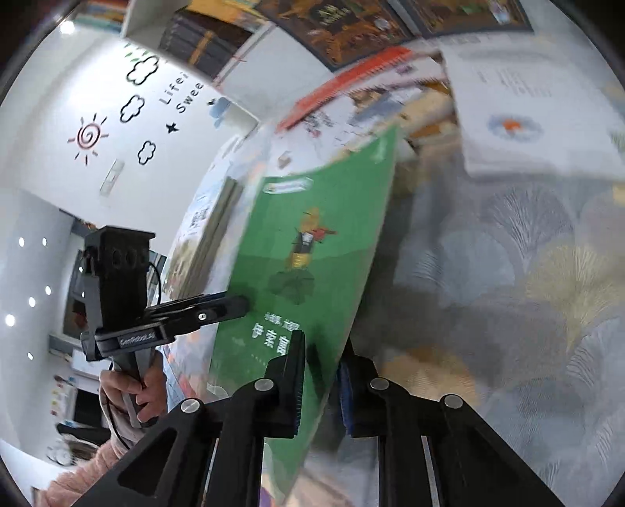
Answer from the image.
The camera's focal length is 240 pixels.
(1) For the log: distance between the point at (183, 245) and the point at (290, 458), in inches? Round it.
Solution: 16
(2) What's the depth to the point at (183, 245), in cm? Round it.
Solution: 41
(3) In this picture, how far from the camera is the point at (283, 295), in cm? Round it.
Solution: 17
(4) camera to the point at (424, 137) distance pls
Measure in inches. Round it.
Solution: 6
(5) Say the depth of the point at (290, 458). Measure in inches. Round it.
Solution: 4
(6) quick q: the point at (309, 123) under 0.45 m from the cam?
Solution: yes
